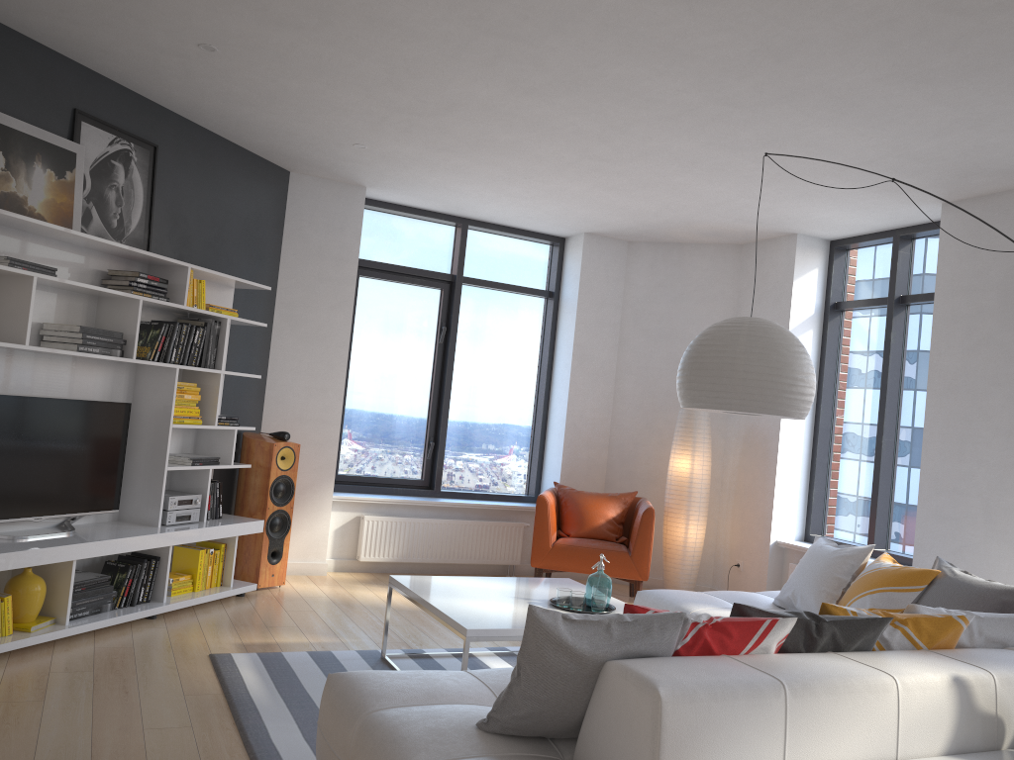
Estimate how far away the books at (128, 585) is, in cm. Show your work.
Opposite edges: (128, 556), (130, 605)
Physical size ≈ 27.9 cm
Size in the image = √((130 - 128)² + (605 - 556)²) = 49 px
Focal length ≈ 880 px
Depth = focal length × physical size / size in the image = 880 × 27.9 / 49 = 501.1 cm
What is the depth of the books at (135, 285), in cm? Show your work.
Opposite edges: (101, 280), (167, 291)
Physical size ≈ 38.2 cm
Size in the image = √((167 - 101)² + (291 - 280)²) = 67 px
Depth = focal length × physical size / size in the image = 880 × 38.2 / 67 = 501.7 cm
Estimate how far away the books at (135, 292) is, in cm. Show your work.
Opposite edges: (102, 284), (168, 297)
Physical size ≈ 38.0 cm
Size in the image = √((168 - 102)² + (297 - 284)²) = 67 px
Depth = focal length × physical size / size in the image = 880 × 38.0 / 67 = 499.1 cm
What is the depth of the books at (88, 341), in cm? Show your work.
Opposite edges: (39, 332), (125, 344)
Physical size ≈ 46.5 cm
Size in the image = √((125 - 39)² + (344 - 332)²) = 87 px
Depth = focal length × physical size / size in the image = 880 × 46.5 / 87 = 470.3 cm
